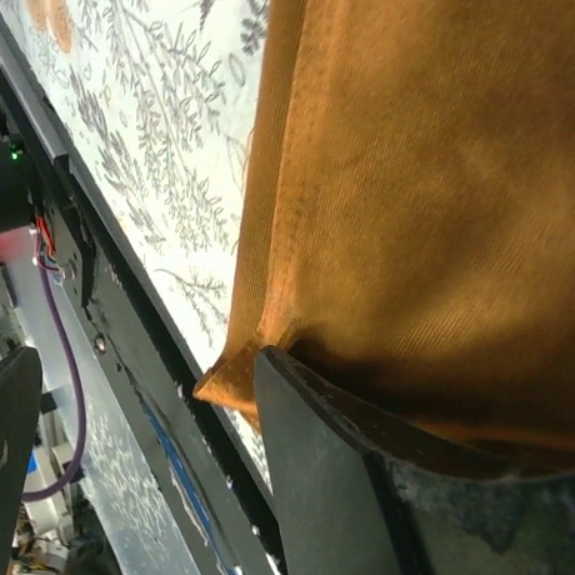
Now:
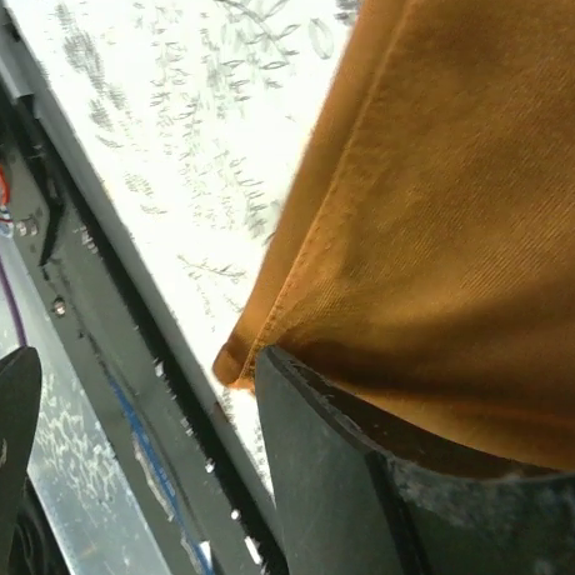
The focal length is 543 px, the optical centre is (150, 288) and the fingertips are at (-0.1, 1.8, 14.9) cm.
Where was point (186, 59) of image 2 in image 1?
[156, 103]
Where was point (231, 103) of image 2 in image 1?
[190, 134]
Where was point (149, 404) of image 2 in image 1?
[178, 428]
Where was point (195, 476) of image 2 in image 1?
[220, 496]
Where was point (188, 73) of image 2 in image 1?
[159, 114]
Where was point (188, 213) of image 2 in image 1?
[177, 237]
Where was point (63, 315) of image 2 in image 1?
[104, 351]
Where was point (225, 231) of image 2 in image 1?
[204, 248]
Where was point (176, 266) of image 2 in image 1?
[177, 288]
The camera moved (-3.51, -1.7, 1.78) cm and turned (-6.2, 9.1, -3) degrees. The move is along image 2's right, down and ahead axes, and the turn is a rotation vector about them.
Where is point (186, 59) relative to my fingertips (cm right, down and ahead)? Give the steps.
In image 1: (156, 103)
Lens distortion: small
Without the rotation = (156, 103) rotated by (6.2, -9.1, 3) degrees = (79, 31)
Disparity in x = 79 - 186 = -107 px
Pixels from centre = 79 - 150 = -71 px
Depth = (focal length × move right - pixels from centre × move ahead) / disparity = (543 × (-3.51) - (-71) × 1.78) / (-107) = (-1905.93 - (-126.38)) / (-107) = -1779.55 / (-107) = 16.6 cm
Right of the camera = (x - centre x) × depth / focal length = (186 - 150) × 16.6 / 543 = 1.1 cm
Down from the camera = (y - centre y) × depth / focal length = (59 - 288) × 16.6 / 543 = -7.0 cm
From the fingertips = (right, down, depth) - fingertips = (1.1, -7.0, 16.6) - (-0.1, 1.8, 14.9) = (1.2, -8.8, 1.7) cm
Would the fingertips close on that exact spot? no
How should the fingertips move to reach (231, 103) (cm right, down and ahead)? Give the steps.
In image 1: (190, 134)
Lens distortion: small
Without the rotation = (190, 134) rotated by (6.2, -9.1, 3) degrees = (113, 68)
Disparity in x = 113 - 231 = -118 px
Pixels from centre = 113 - 150 = -37 px
Depth = (focal length × move right - pixels from centre × move ahead) / disparity = (543 × (-3.51) - (-37) × 1.78) / (-118) = (-1905.93 - (-65.86)) / (-118) = -1840.07 / (-118) = 15.6 cm
Right of the camera = (x - centre x) × depth / focal length = (231 - 150) × 15.6 / 543 = 2.3 cm
Down from the camera = (y - centre y) × depth / focal length = (103 - 288) × 15.6 / 543 = -5.3 cm
From the fingertips = (right, down, depth) - fingertips = (2.3, -5.3, 15.6) - (-0.1, 1.8, 14.9) = (2.4, -7.1, 0.7) cm
Would the fingertips close on that exact spot? no
